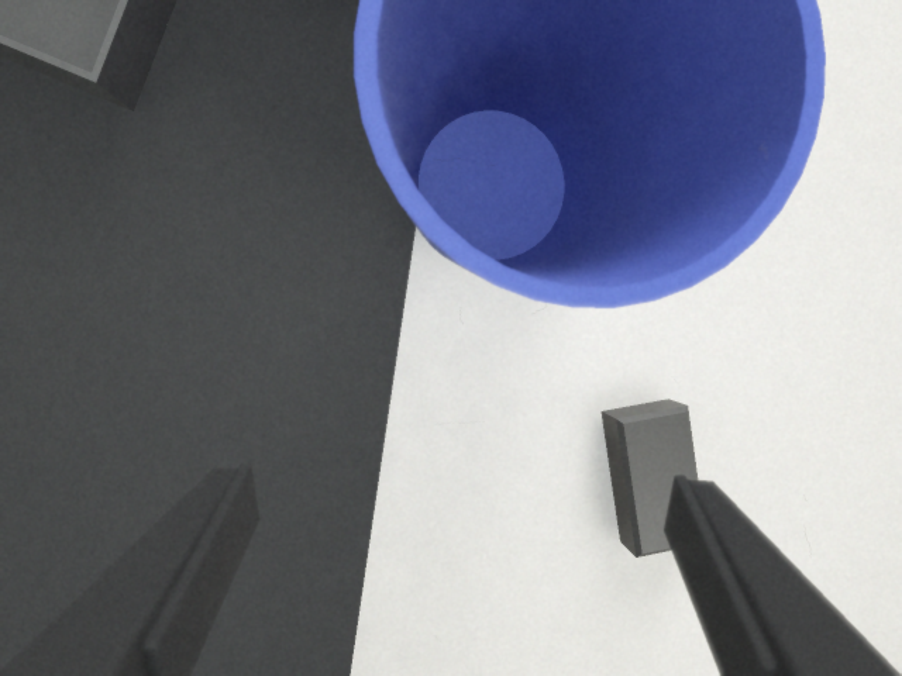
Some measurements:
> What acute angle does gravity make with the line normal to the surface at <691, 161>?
84 deg.
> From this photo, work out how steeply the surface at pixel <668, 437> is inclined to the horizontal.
0 deg.
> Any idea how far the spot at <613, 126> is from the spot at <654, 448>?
9 centimetres.
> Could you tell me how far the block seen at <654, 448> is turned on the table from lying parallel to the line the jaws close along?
80 deg.
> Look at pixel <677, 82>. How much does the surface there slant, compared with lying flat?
84 deg.
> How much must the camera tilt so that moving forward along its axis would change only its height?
7 deg.
